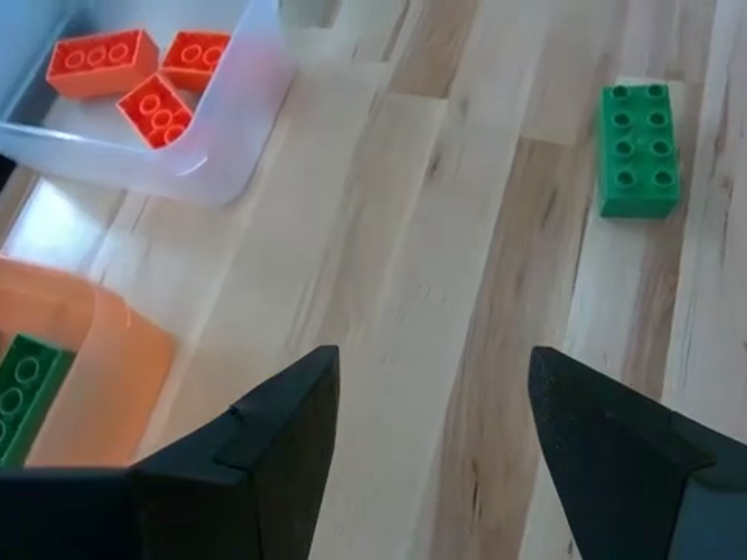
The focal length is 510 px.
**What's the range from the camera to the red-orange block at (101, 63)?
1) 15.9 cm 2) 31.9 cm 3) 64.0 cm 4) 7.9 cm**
2) 31.9 cm

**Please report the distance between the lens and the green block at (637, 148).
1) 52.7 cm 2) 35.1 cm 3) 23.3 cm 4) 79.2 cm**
3) 23.3 cm

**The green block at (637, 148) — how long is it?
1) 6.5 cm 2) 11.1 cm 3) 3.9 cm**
1) 6.5 cm

